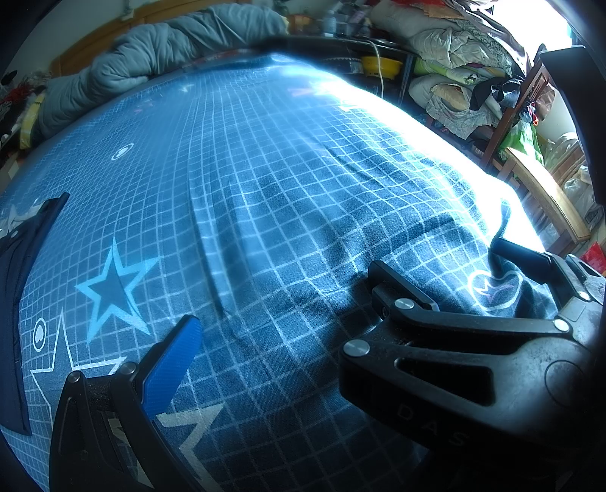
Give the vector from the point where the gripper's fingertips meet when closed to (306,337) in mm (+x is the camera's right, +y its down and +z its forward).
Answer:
(3, 10, -16)

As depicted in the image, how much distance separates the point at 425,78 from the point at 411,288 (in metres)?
1.33

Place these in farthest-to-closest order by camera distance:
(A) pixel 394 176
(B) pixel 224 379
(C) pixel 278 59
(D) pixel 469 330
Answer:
(C) pixel 278 59 > (A) pixel 394 176 > (B) pixel 224 379 > (D) pixel 469 330

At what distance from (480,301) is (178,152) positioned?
0.31 m

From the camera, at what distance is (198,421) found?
90 millimetres

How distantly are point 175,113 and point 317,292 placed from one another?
409mm

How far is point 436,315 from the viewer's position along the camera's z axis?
68 millimetres

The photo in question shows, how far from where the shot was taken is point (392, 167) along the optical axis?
0.19m

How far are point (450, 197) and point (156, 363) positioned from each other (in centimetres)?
22.0

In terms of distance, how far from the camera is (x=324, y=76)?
0.40 metres

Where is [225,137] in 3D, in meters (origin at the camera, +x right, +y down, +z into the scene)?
(-0.088, -0.132, 0.236)

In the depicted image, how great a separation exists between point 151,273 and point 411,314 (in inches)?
6.25

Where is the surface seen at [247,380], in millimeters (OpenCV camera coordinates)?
(-27, 66, 103)

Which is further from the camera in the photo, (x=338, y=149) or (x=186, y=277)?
(x=338, y=149)

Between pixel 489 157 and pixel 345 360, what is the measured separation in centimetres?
116.4

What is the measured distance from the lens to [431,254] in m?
0.13

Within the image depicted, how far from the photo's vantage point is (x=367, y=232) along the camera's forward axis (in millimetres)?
141

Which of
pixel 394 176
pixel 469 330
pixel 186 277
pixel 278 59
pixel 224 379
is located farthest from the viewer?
pixel 278 59

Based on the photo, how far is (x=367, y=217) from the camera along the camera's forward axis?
14.7 centimetres

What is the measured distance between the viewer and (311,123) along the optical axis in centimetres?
24.2

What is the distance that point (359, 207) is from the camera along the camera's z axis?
0.507ft

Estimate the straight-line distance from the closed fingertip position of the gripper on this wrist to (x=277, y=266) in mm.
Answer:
30

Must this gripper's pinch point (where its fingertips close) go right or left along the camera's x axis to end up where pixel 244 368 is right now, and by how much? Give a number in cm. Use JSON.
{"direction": "left", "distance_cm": 2.9}

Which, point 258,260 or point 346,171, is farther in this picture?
point 346,171

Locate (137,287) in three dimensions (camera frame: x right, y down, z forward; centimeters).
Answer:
(-11.5, 2.5, 13.3)

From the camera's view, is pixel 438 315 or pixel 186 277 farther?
pixel 186 277

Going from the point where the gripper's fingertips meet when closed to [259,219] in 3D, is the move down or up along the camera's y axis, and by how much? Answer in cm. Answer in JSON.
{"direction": "up", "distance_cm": 5.7}
